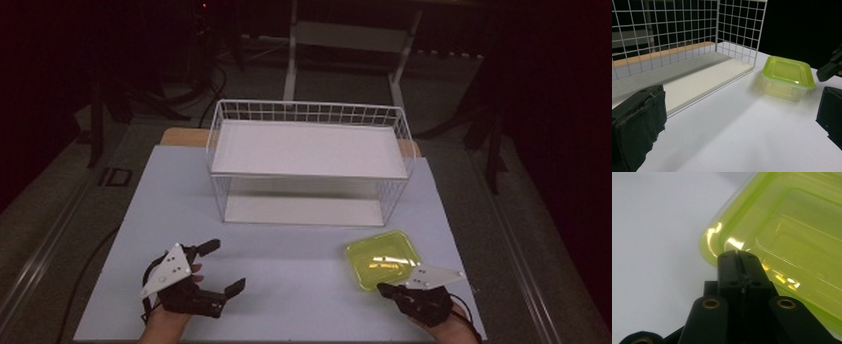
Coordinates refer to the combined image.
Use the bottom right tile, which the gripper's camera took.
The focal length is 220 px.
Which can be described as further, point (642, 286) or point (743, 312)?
point (642, 286)

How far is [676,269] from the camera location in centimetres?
17.6

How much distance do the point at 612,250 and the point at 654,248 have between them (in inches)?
1.45

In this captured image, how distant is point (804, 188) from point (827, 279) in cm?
9.5

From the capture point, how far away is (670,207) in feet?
0.685

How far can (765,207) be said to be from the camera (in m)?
0.200

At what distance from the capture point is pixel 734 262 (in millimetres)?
100

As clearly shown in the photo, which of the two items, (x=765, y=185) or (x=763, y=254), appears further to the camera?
(x=765, y=185)

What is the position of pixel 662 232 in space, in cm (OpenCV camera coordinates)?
(-5.8, -2.3, 19.4)

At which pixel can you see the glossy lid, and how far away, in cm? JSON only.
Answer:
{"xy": [833, 240], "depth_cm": 18.6}

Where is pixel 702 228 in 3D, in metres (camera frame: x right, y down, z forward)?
(-0.023, -0.027, 0.198)

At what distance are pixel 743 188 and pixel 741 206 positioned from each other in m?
0.033

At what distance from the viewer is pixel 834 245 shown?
18.4 centimetres

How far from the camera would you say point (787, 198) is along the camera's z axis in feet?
0.680

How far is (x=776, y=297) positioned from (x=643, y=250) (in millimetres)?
140

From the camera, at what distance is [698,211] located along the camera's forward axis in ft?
0.680

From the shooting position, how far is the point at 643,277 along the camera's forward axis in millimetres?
171

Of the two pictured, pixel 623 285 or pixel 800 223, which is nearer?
pixel 623 285
